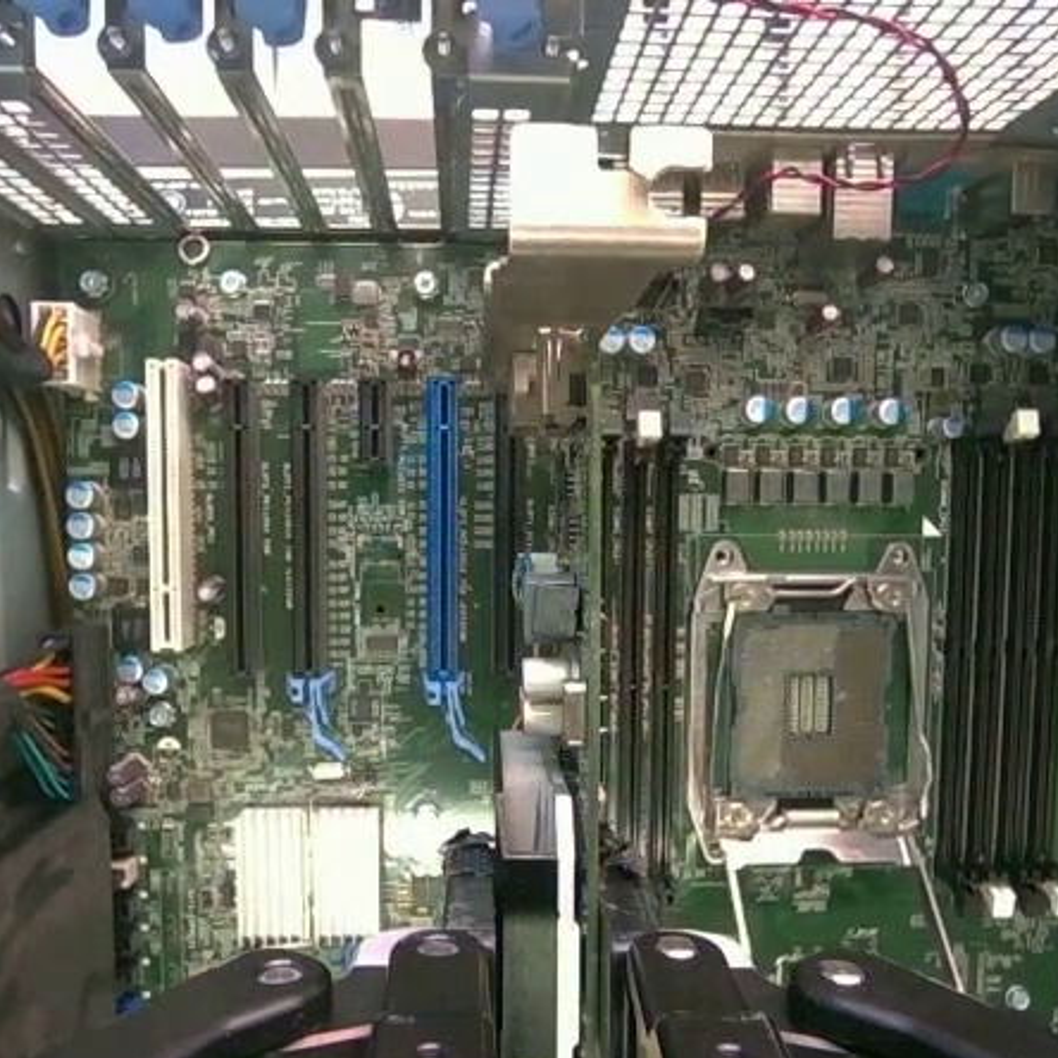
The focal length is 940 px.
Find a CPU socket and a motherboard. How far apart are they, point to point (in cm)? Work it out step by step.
CPU socket: at (808, 661), depth ≈ 29.5 cm
Motherboard: at (782, 506), depth ≈ 29.2 cm
Gap across the image ≈ 4.9 cm
Depth gap = 29.5 − 29.2 = 0.3 cm
Straight-line distance = √(gap across the image² + depth gap²) = √(4.9² + 0.3²) = 4.9 cm
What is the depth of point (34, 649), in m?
0.275
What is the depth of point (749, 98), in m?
0.232
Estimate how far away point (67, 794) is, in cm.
26.5
